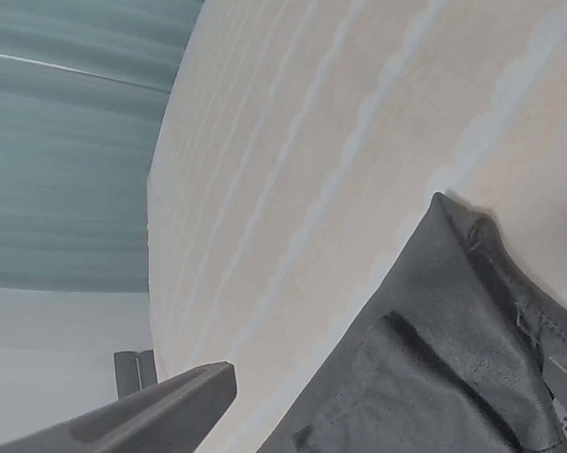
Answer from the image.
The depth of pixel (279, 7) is 34 centimetres.
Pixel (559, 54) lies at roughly 9 centimetres from the camera.
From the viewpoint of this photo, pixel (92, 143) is 157 centimetres away.
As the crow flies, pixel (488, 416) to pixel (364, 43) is 22 centimetres.
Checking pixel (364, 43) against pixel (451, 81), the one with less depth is pixel (451, 81).
